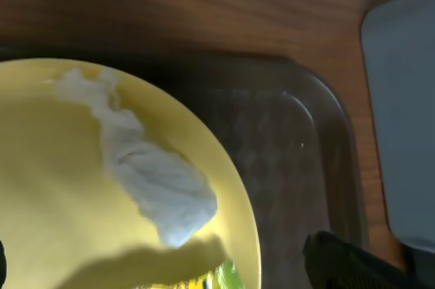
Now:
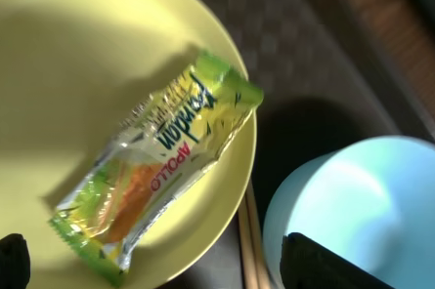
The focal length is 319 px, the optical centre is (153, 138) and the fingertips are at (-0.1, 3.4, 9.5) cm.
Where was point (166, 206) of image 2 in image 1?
out of view
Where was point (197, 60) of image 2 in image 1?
[219, 268]
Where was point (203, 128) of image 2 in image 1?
out of view
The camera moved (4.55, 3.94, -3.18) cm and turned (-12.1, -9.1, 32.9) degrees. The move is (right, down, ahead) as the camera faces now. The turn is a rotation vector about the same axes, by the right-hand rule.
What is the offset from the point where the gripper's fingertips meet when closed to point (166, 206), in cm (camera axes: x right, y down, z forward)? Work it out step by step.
Same point in image 1: out of view, so can't triangulate
Estimated depth ≈ 17.2 cm
Right of the camera = (x - centre x) × depth / focal length = (166 - 153) × 17.2 / 319 = 0.7 cm
Down from the camera = (y - centre y) × depth / focal length = (206 - 138) × 17.2 / 319 = 3.7 cm
From the fingertips = (right, down, depth) - fingertips = (0.7, 3.7, 17.2) - (-0.1, 3.4, 9.5) = (0.8, 0.3, 7.7) cm
If I closed now, would that point be between the fingertips? no
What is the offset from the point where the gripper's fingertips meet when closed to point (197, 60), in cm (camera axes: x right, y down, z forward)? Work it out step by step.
Same point in image 1: (219, 268)
Lens distortion: small
With the camera's turn undone = (219, 268) rotated by (12.1, 9.1, -32.9) degrees = (310, 133)
Shift in x = 310 - 197 = 113 px
Pixels from centre = 310 - 153 = 157 px
Depth = (focal length × move right - pixels from centre × move ahead) / shift = (319 × 4.55 - 157 × (-3.18)) / 113 = (1451.45 - (-499.26)) / 113 = 1950.71 / 113 = 17.3 cm
Right of the camera = (x - centre x) × depth / focal length = (197 - 153) × 17.3 / 319 = 2.4 cm
Down from the camera = (y - centre y) × depth / focal length = (60 - 138) × 17.3 / 319 = -4.2 cm
From the fingertips = (right, down, depth) - fingertips = (2.4, -4.2, 17.3) - (-0.1, 3.4, 9.5) = (2.5, -7.6, 7.8) cm
If I closed now, would that point be between the fingertips? no
